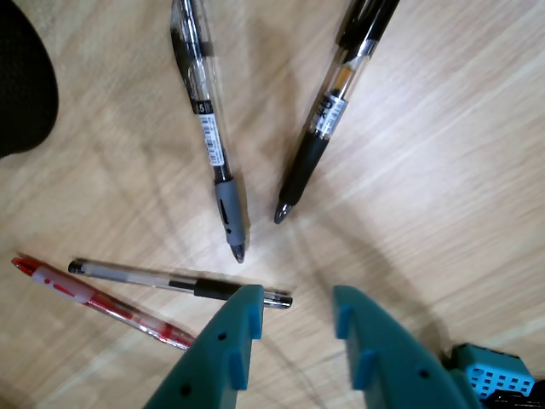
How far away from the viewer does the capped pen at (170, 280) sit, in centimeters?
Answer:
16.3 centimeters
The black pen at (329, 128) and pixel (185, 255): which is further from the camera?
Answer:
pixel (185, 255)
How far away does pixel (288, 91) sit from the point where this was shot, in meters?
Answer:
0.111 meters
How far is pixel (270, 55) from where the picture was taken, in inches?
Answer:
4.2 inches
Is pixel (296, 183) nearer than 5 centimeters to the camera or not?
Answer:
no
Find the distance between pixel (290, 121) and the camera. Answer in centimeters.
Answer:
11.6 centimeters
